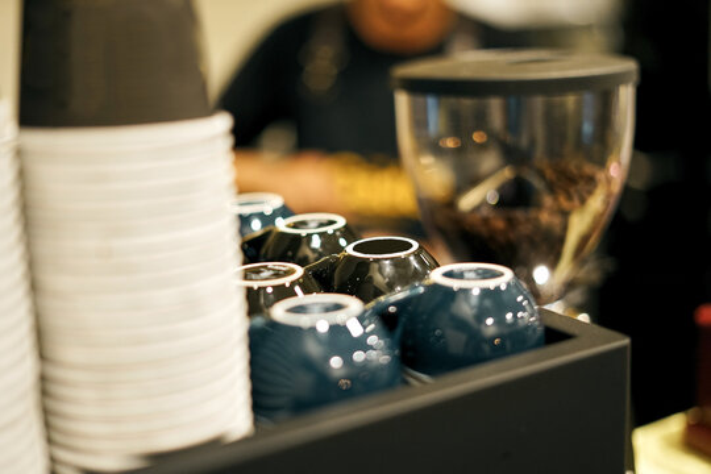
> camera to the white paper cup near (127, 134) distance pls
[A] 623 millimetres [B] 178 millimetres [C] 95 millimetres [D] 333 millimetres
A
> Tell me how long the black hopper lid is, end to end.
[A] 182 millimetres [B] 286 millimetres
A
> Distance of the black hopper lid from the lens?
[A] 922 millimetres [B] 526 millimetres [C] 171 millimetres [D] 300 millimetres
A
